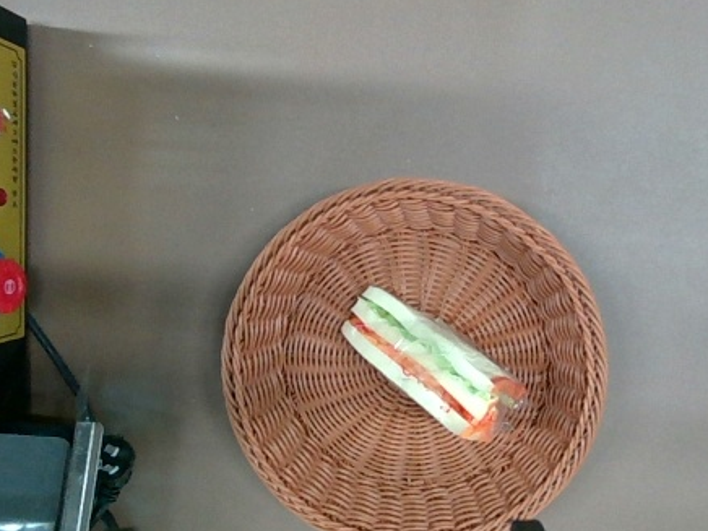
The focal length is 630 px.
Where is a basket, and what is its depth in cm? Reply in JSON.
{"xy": [343, 448], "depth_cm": 53.1}
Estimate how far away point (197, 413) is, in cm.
54.6
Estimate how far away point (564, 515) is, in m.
0.549
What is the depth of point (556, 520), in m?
0.550
